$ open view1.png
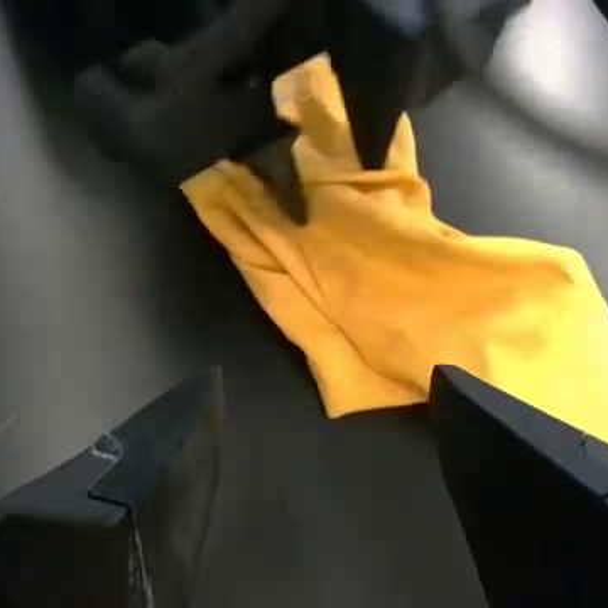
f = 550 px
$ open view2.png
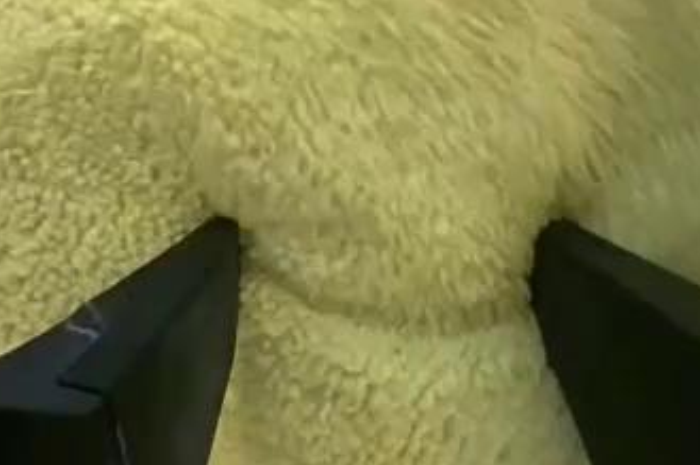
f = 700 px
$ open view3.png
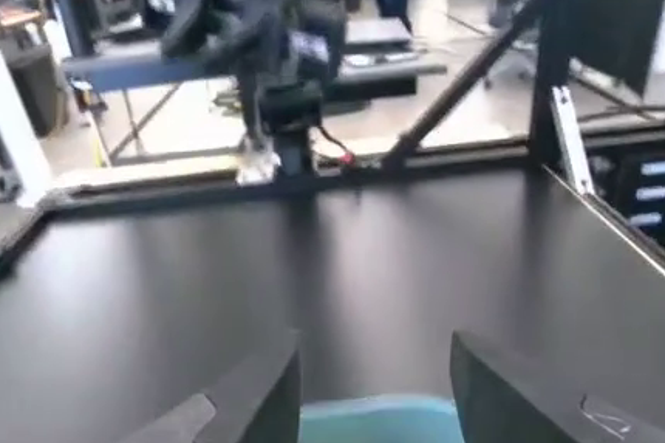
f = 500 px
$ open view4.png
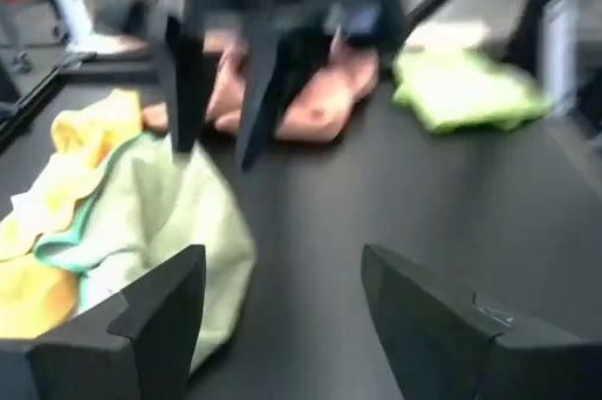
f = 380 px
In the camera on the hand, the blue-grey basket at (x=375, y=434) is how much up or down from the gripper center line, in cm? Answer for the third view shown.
Estimate: 9.3 centimetres down.

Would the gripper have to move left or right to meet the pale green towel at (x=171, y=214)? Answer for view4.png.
Left.

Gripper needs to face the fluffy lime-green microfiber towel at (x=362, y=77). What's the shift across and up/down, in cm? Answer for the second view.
Roughly 0.7 centimetres to the left and 2.8 centimetres up.

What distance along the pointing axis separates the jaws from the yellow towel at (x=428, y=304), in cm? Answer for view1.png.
Roughly 15.9 centimetres.

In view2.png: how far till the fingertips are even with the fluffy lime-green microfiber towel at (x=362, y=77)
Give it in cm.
The fluffy lime-green microfiber towel at (x=362, y=77) is 0.5 centimetres ahead.

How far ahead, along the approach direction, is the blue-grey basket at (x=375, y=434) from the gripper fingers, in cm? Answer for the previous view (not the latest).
That'd be 8.8 centimetres.

